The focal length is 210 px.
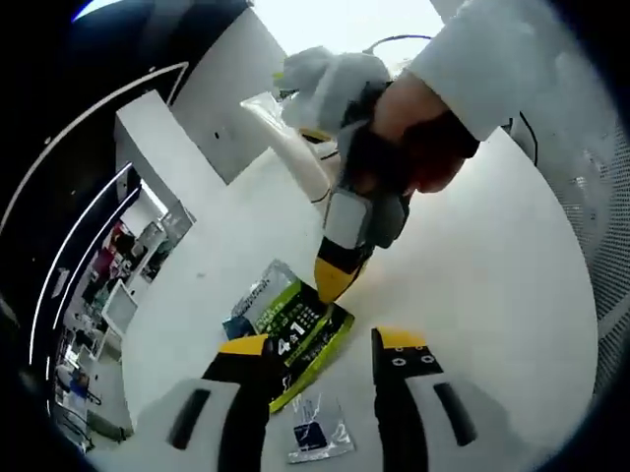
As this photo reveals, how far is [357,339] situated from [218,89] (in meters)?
3.45

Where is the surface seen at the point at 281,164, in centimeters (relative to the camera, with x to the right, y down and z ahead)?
(-13.2, -24.4, 67.6)

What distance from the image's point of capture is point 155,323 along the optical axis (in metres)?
0.38

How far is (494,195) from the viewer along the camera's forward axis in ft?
0.50

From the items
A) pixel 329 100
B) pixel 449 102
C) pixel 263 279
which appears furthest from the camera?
pixel 263 279

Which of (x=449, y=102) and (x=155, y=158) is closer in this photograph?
(x=449, y=102)

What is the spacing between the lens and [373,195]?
0.353 ft

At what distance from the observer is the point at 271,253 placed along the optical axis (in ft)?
0.98

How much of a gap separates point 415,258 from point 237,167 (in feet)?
11.93

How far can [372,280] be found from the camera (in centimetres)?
17.5

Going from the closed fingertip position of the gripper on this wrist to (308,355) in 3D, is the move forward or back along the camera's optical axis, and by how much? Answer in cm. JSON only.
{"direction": "forward", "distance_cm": 2.6}

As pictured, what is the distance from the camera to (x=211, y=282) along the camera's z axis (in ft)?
1.12

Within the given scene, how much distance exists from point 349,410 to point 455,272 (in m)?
0.13

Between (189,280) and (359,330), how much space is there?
43.6 cm

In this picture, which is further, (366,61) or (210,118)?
(210,118)

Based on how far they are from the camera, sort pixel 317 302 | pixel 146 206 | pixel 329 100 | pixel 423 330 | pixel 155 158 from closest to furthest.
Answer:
pixel 329 100, pixel 423 330, pixel 317 302, pixel 155 158, pixel 146 206

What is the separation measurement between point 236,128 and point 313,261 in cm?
322.2

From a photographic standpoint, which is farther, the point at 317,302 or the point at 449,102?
the point at 317,302

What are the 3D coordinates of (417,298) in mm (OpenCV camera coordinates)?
(74, 47, 140)

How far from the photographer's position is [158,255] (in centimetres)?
187.7

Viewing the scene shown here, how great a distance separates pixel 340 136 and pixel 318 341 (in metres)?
0.15

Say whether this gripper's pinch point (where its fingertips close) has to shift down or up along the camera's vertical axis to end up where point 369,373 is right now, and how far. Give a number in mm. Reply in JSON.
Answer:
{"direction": "down", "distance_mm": 45}

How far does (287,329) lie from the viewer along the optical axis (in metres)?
0.18

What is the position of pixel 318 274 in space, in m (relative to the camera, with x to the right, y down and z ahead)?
(-0.001, 0.027, 0.145)

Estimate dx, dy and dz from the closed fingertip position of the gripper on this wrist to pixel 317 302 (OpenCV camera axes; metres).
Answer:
(0.001, 0.011, 0.062)

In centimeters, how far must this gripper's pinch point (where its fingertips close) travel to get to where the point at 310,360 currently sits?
5.5

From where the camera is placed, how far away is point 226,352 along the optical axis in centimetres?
8.0
